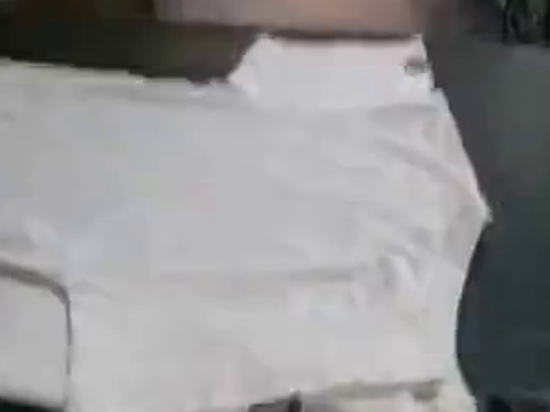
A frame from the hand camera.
**Looking at this photo, would you say the point at [517, 215] is nearer to the camera than the point at [435, 317]?**
nope

**Can you tell how far the point at [477, 323] is from the camera?**
0.322 meters

**Work out how far the point at [219, 409] is from the point at [492, 334].**
0.152 meters

**Can you estimate how far the point at [435, 317] is from the point at [252, 238]?**
0.132 meters

**The point at [252, 238] vs the point at [492, 334]: is the first one nearer the camera?**
nope

**What's the as-the-crow-flies distance from the point at [495, 204] to the point at [517, 215]?**
0.019 meters

**Order the point at [219, 409] and the point at [495, 204] by distance to the camera: which is closest?**
the point at [219, 409]

